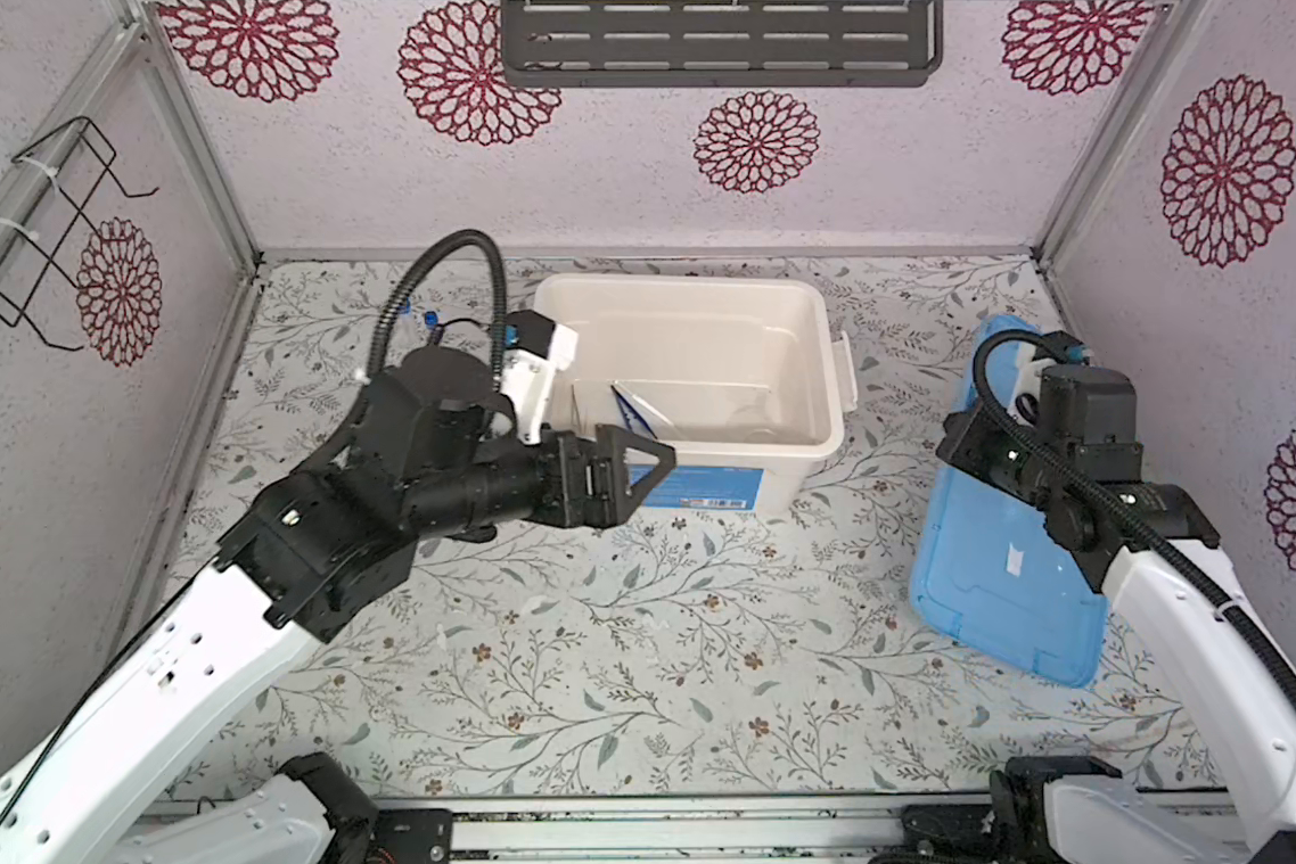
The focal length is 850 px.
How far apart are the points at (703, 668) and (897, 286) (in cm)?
62.0
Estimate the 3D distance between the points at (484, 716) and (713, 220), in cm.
73.4
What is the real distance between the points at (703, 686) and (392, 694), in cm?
31.3
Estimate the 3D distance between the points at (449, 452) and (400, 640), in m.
0.476
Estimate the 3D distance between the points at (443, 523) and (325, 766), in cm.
30.5
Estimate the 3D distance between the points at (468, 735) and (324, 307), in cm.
61.4
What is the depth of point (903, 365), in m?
1.122
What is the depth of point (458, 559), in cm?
94.5
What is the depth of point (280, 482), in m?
0.499
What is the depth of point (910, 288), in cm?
120.8
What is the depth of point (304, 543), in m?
0.460
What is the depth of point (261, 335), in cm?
115.7
